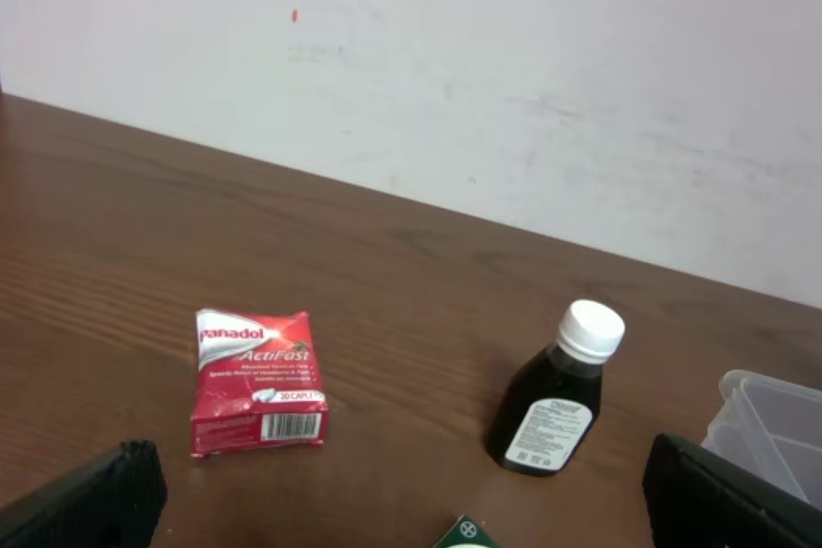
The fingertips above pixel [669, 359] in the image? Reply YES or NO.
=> NO
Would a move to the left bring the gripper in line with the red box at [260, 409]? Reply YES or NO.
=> YES
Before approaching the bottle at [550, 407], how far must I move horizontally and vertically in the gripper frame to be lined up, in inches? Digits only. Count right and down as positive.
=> (3.4, 4.4)
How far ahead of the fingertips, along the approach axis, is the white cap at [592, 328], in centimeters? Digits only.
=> 14.8
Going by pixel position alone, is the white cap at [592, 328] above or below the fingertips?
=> above
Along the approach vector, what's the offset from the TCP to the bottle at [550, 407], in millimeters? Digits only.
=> 148
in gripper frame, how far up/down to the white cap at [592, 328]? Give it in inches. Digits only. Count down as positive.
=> 2.4
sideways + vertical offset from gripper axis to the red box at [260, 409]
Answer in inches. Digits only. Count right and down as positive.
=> (-2.7, 4.1)
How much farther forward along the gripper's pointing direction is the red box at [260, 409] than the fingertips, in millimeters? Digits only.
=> 138
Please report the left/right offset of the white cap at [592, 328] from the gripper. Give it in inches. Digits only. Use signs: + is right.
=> 4.0
